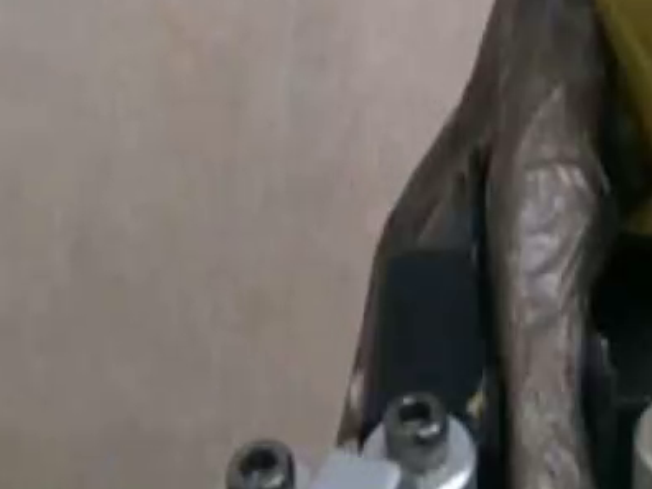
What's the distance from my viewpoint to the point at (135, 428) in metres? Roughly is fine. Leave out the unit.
0.59
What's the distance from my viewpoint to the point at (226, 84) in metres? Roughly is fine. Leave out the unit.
0.76
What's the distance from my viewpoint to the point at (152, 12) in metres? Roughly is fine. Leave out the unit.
0.82
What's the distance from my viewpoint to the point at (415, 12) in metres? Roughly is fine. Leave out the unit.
0.79
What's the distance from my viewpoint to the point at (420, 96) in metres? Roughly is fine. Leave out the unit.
0.73
